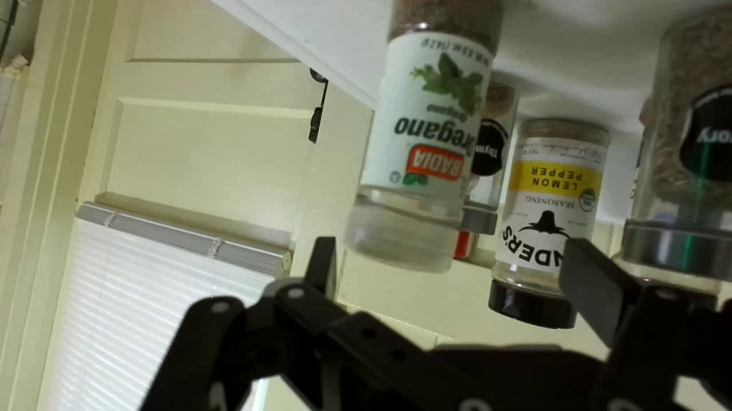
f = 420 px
| ruler (x, y) | ruler not visible |
| estimated depth of pixel (454, 374) | 0.076 m |
| the oregano bottle distance to camera | 0.151 m |
| distance from camera to pixel (272, 366) | 0.116 m |
